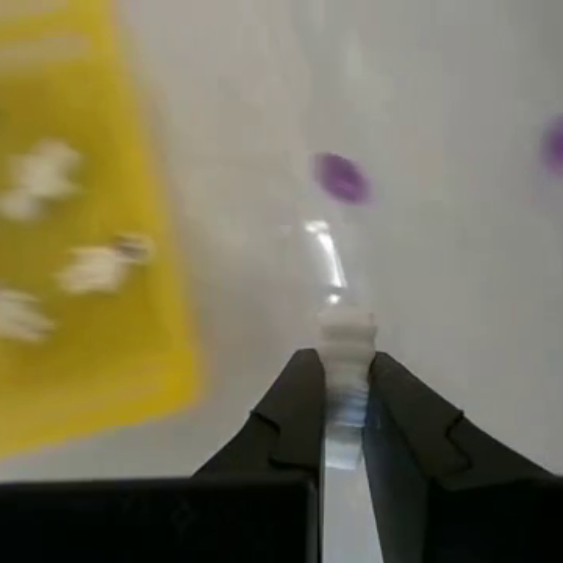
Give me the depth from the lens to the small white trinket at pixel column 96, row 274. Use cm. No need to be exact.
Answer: approx. 19 centimeters
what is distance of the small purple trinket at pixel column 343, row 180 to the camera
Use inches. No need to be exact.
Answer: approx. 8 inches
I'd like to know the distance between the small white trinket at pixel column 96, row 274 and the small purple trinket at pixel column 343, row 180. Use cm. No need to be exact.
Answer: approx. 11 centimeters
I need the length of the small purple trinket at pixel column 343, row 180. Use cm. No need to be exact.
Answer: approx. 3 centimeters
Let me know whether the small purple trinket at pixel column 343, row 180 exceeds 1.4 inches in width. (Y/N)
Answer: N
